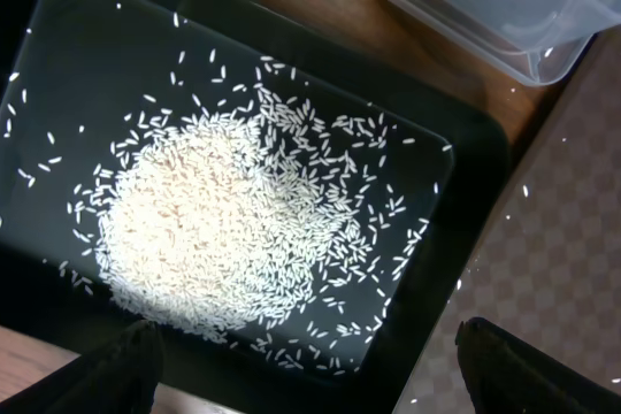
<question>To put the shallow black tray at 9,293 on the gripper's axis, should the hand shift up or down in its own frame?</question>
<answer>down</answer>
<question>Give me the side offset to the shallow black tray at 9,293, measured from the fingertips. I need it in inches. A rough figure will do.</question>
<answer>left by 6 inches</answer>
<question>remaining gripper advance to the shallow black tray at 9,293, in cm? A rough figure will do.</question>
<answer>about 9 centimeters</answer>
